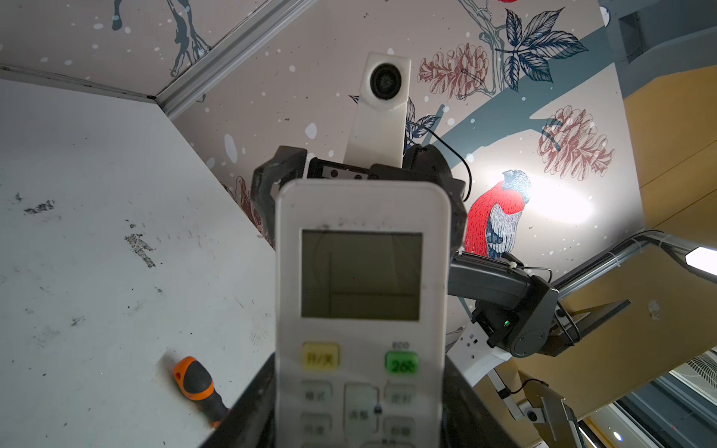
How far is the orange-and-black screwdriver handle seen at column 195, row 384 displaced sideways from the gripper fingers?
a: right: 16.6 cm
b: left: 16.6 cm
b
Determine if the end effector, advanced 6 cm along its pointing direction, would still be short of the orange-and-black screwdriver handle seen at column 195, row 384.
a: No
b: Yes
b
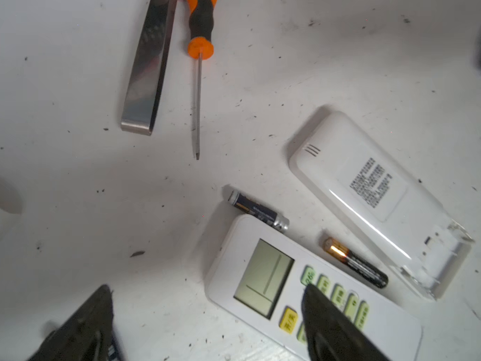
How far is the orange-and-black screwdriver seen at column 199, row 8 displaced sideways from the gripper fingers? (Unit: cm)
Left: 0.2 cm.
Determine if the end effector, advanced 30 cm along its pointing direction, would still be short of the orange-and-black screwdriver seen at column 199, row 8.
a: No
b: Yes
a
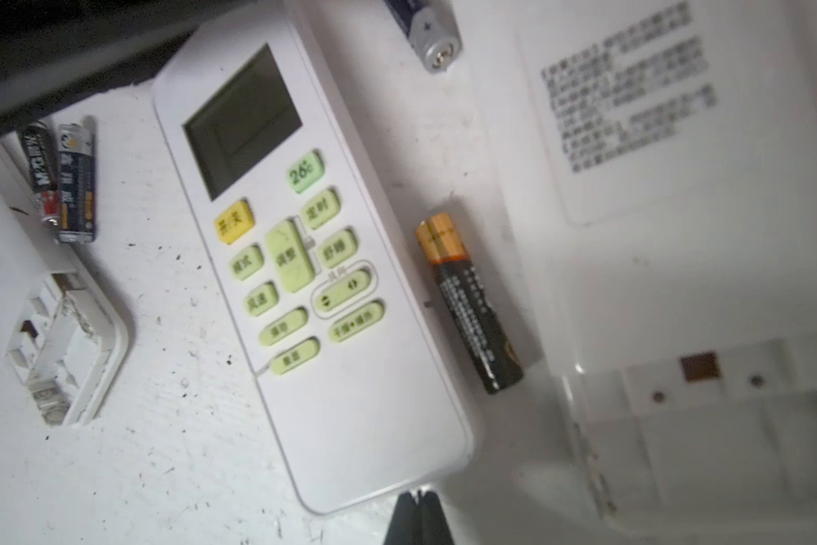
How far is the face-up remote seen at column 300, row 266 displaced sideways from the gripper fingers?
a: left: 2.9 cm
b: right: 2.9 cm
a
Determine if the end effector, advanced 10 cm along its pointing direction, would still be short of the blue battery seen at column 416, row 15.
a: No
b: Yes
a
